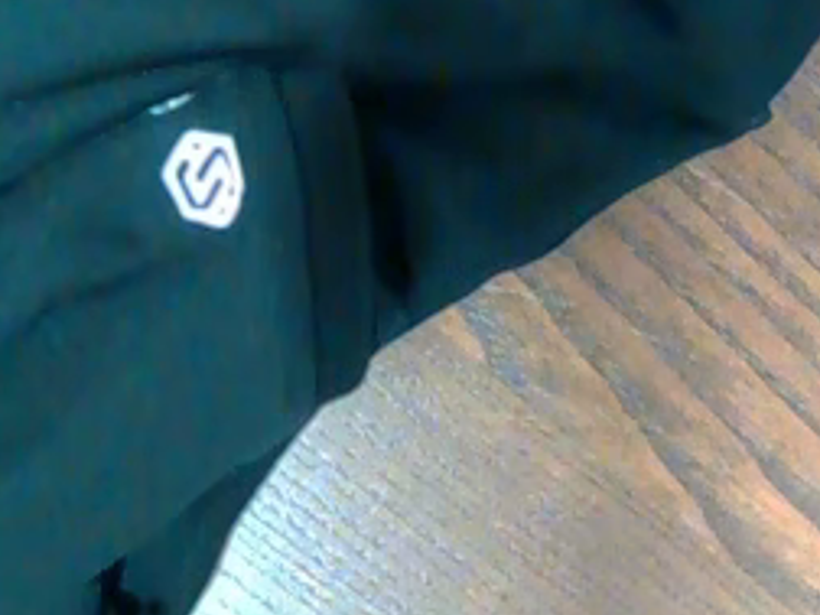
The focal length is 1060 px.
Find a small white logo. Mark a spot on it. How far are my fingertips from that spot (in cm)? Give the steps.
Where the fingertips would meet: at (438, 593), depth ≈ 9.5 cm
Small white logo: at (203, 170), depth ≈ 20.9 cm
Ahead = object depth − fingertip depth = 20.9 − 9.5 = 11.4 cm
Right of the fingertips ≈ -4.8 cm
Down from the fingertips ≈ -4.3 cm
Straight-line distance = √(ahead² + right² + down²) = √(11.4² + (-4.8)² + (-4.3)²) = 13.1 cm
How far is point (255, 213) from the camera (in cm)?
20.9
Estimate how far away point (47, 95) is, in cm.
23.2
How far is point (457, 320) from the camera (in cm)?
25.0
